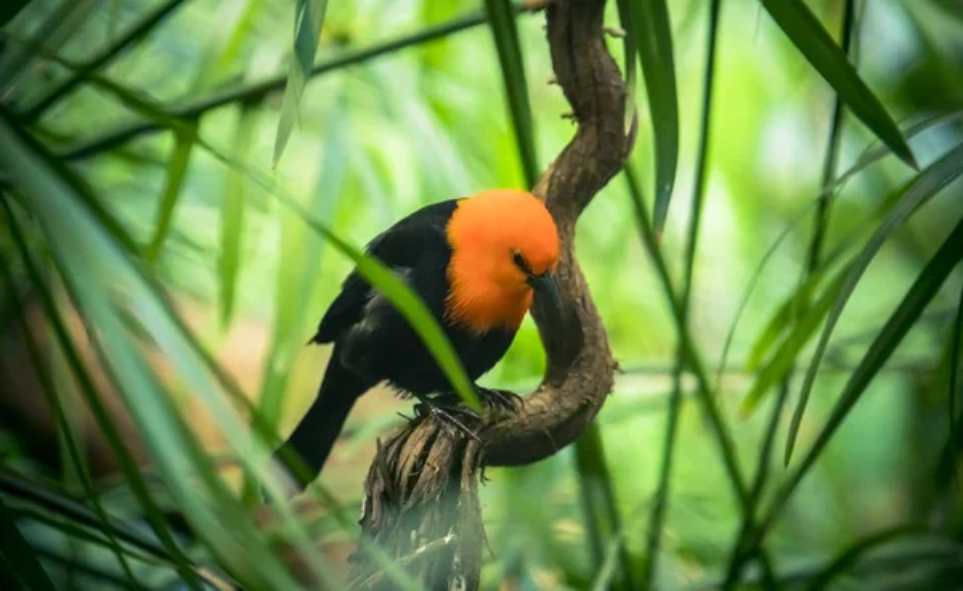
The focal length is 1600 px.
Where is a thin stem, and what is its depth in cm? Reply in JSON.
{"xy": [689, 344], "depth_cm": 100.0}
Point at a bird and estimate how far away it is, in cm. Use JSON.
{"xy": [456, 291], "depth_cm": 84.2}
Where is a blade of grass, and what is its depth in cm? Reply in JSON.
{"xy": [357, 256], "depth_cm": 71.3}
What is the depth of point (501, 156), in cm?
112.2
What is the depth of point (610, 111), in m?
0.91
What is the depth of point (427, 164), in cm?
102.7
